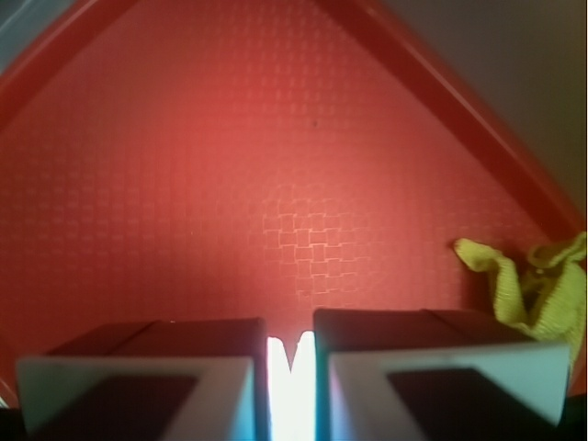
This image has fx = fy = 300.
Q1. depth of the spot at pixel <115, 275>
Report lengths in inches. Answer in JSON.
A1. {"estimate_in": 6.0}

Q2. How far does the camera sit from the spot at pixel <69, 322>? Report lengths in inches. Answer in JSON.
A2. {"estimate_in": 5.8}

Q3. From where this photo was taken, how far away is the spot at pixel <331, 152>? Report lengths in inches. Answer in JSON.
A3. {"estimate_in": 6.7}

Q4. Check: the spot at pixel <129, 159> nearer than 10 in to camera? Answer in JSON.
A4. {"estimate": true}

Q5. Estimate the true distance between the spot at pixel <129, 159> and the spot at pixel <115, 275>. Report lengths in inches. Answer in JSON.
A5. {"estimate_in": 2.4}

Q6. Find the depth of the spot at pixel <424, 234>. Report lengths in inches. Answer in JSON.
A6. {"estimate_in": 6.8}

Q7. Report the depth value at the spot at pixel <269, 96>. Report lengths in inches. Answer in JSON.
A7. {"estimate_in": 6.6}

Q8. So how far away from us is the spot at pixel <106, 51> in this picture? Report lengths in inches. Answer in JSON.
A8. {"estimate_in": 6.3}

